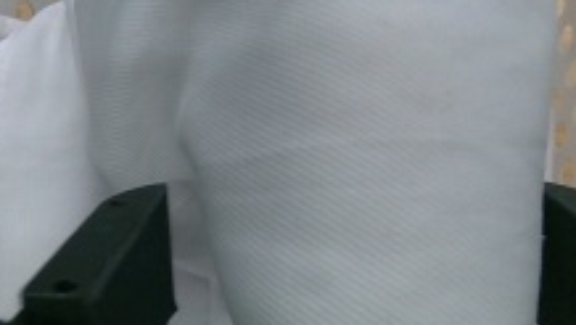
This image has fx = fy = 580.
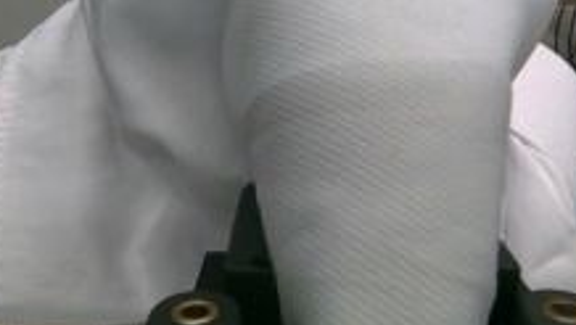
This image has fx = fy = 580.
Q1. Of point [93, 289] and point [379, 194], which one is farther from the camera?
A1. point [93, 289]

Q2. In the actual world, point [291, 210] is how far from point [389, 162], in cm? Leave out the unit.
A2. 1.3

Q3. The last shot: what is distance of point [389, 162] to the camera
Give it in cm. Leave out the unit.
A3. 6.7

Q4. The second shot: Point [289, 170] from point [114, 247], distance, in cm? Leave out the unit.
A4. 5.0

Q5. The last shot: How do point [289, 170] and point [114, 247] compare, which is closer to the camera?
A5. point [289, 170]

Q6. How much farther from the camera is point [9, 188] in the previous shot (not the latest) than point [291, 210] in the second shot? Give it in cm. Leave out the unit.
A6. 4.8

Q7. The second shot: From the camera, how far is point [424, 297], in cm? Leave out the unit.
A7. 6.6

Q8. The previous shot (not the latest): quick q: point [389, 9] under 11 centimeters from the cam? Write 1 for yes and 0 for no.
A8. 1

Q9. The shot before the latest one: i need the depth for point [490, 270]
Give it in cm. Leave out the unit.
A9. 6.4

